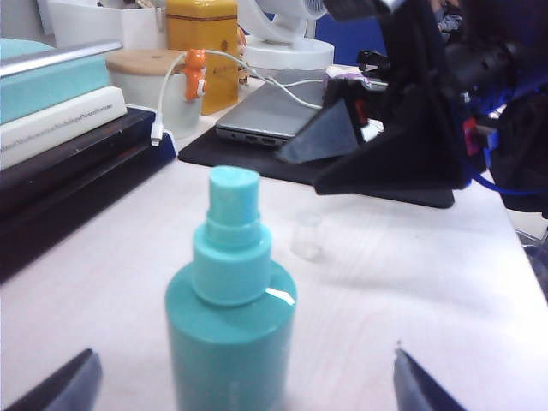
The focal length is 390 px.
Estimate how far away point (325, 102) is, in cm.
29.7
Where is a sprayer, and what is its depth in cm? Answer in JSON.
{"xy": [232, 318], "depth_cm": 12.7}
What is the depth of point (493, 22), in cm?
25.4
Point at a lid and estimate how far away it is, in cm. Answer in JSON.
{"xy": [306, 237], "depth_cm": 28.5}
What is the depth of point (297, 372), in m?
0.19
